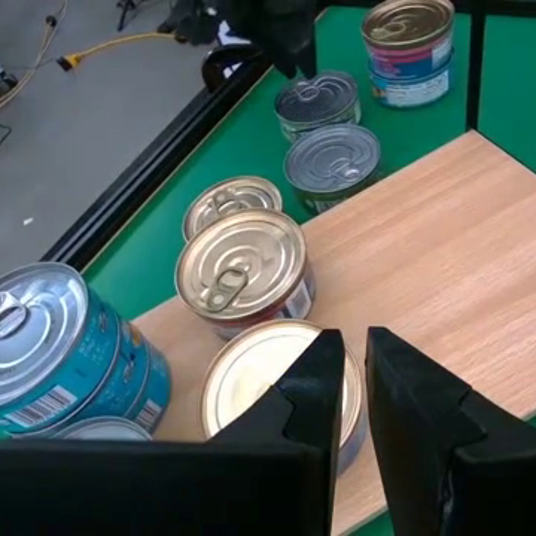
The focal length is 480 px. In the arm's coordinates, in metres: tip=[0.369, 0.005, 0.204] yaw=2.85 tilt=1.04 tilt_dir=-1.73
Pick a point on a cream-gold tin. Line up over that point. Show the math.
Cream-gold tin: at (246, 365)
Spot straight below the gripper: below the picture
Error right in the picture ≈ -0.068 m
Error up in the picture ≈ 0.068 m
Picture right, in the arm's axes = (cos(yaw), sin(yaw)) = (cos(2.85), sin(2.85)) = (-0.958, 0.287)
Picture up, in the arm's axes = (-sin(yaw), cos(yaw)) = (-0.287, -0.958)
Move = error right × picture right + error up × picture up = -0.068 × (-0.958, 0.287) + 0.068 × (-0.287, -0.958) = (0.046, -0.085) m
Goal = tip + move = (0.369, 0.005) + (0.046, -0.085) = (0.415, -0.080) m
Distance to move = √(0.046² + (-0.085)²) = 0.097 m
Lined up to begin with (within 0.02 m)? 0.097 ≥ 0.02, so no
